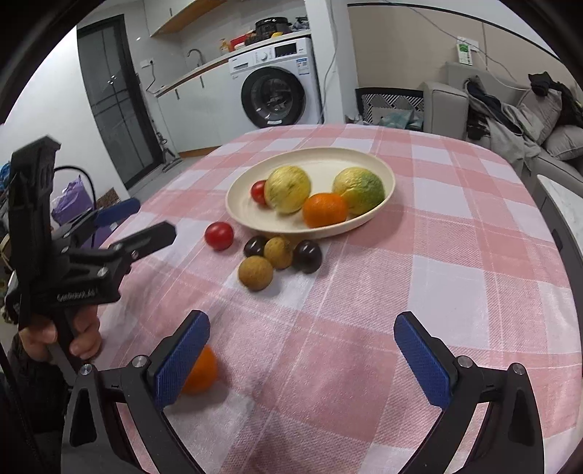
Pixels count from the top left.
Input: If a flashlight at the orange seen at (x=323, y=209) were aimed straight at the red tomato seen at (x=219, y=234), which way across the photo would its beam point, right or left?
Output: left
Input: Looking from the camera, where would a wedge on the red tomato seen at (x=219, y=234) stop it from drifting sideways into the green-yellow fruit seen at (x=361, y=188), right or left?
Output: right
